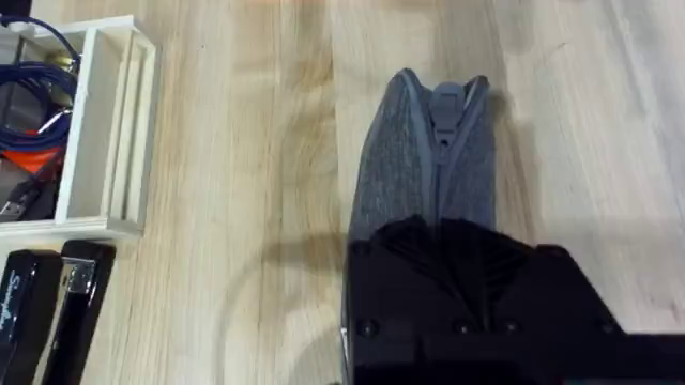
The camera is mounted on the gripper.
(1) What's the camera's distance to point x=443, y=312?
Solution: Roughly 5.1 in from the viewpoint.
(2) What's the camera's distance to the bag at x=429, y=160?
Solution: Roughly 7.6 in from the viewpoint.
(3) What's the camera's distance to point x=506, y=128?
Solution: Roughly 11.6 in from the viewpoint.
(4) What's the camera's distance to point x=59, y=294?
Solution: Roughly 11.7 in from the viewpoint.
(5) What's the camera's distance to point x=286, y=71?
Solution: Roughly 13.3 in from the viewpoint.
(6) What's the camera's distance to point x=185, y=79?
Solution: Roughly 13.8 in from the viewpoint.
